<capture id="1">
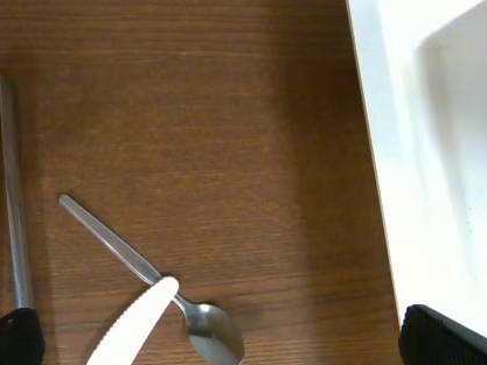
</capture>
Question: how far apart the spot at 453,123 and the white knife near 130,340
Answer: 0.239 m.

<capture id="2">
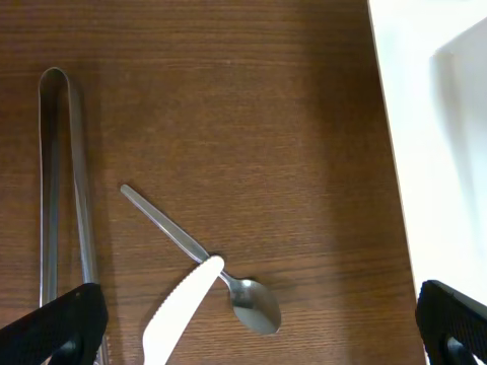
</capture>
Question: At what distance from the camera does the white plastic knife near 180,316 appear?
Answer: 0.221 m.

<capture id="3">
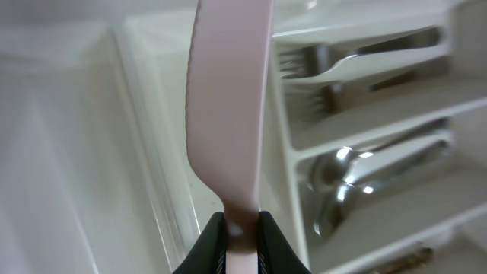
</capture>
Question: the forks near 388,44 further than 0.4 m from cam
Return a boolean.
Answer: False

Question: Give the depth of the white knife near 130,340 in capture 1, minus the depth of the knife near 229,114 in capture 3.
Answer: 0.133 m.

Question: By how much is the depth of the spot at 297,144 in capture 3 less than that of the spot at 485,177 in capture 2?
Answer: 0.035 m.

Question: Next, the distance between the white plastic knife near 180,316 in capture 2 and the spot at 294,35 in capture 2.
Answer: 0.216 m.

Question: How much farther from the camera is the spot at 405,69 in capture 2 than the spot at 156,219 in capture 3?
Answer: 0.040 m.

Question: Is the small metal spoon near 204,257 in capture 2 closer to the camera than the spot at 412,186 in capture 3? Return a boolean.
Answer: True

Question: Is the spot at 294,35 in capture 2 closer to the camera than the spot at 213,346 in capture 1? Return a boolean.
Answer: False

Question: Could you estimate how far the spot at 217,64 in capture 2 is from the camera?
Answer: 0.241 m.

